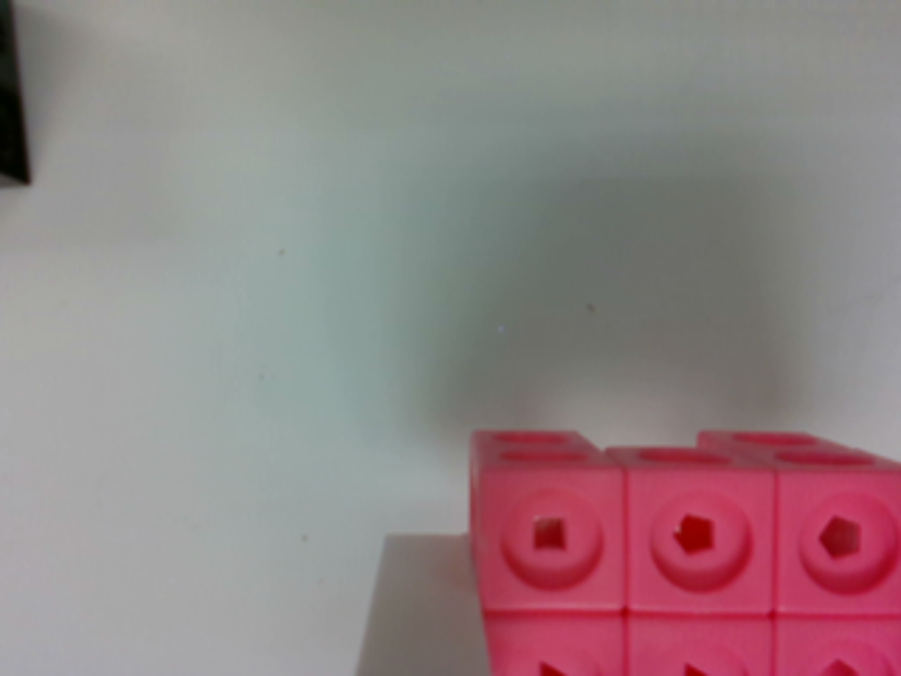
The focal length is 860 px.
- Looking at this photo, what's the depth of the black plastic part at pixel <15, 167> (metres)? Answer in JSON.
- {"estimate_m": 0.169}
